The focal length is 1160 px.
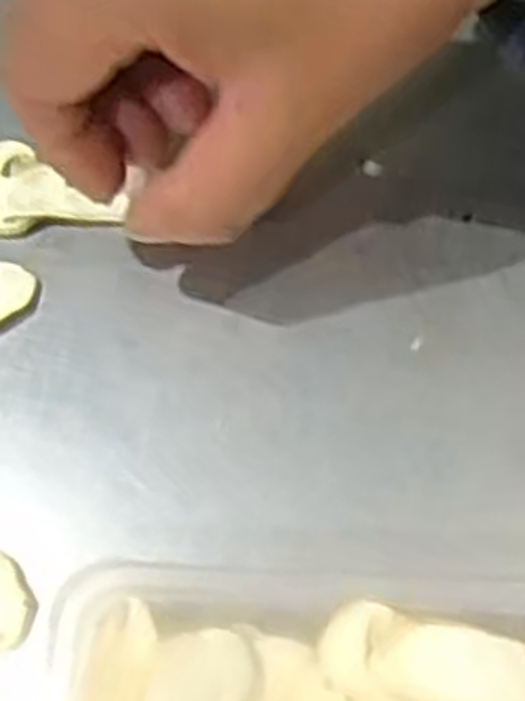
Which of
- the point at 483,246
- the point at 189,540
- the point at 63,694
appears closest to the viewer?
the point at 63,694

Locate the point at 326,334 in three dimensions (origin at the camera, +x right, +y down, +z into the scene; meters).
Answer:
(0.018, -0.004, 0.327)

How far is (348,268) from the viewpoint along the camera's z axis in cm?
33.4

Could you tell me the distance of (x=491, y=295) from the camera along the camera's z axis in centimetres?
33.0

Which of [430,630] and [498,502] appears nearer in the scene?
[430,630]

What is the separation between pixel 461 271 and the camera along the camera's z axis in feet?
1.090

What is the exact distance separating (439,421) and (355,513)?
3.7 cm

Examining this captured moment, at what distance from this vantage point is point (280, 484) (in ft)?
1.005

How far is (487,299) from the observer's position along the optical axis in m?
0.330

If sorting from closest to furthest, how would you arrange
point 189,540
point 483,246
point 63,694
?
point 63,694, point 189,540, point 483,246

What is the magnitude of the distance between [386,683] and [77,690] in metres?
0.071

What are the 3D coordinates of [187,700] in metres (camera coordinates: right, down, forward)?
(-0.017, 0.080, 0.260)

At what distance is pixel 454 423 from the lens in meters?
0.316

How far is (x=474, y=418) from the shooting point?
31.7cm

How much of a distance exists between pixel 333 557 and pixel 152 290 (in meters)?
0.093

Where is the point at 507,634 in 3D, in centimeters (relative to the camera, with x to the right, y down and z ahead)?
(5.8, 6.6, 26.7)

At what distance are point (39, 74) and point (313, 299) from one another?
0.097m

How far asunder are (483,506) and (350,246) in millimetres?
85

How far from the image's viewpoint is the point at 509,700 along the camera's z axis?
261 millimetres

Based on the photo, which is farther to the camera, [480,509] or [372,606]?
[480,509]

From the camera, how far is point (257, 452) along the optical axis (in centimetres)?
31.1

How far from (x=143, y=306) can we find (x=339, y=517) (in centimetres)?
8.2

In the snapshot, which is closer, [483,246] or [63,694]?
[63,694]
